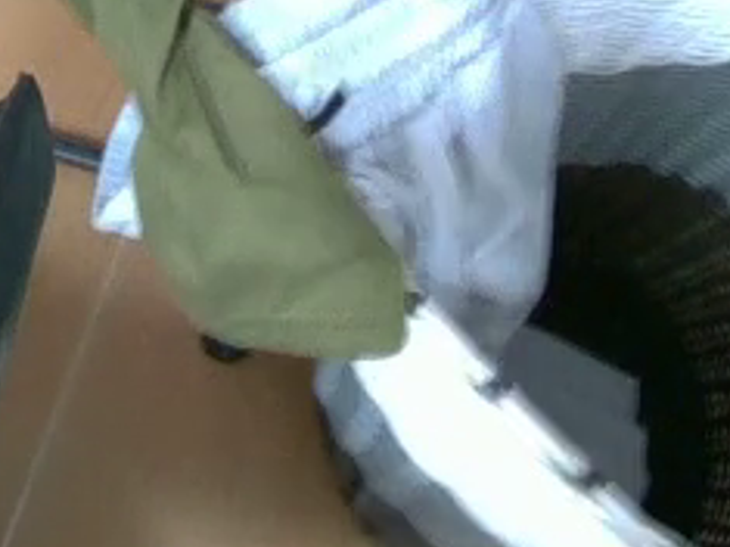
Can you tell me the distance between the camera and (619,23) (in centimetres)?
50.5

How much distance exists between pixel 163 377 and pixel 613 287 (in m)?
0.387

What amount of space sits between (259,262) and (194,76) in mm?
63

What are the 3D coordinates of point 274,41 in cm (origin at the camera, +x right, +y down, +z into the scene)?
(-3.0, -7.8, 33.6)

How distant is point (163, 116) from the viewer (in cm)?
32.4

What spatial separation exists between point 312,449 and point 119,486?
14.2 cm

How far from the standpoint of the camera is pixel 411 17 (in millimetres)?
350

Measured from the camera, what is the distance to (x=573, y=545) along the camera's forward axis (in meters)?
0.365

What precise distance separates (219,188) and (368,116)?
63 millimetres

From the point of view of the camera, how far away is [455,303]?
1.362ft

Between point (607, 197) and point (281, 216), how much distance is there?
537 mm

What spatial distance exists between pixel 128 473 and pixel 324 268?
1.540ft

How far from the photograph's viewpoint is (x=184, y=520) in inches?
29.36

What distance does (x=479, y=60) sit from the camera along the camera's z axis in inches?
14.63

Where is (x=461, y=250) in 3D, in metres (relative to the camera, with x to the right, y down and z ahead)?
(0.037, -0.010, 0.396)

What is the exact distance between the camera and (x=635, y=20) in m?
0.506

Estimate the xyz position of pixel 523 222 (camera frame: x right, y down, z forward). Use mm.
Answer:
(68, -23, 440)

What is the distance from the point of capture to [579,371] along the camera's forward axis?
2.751ft
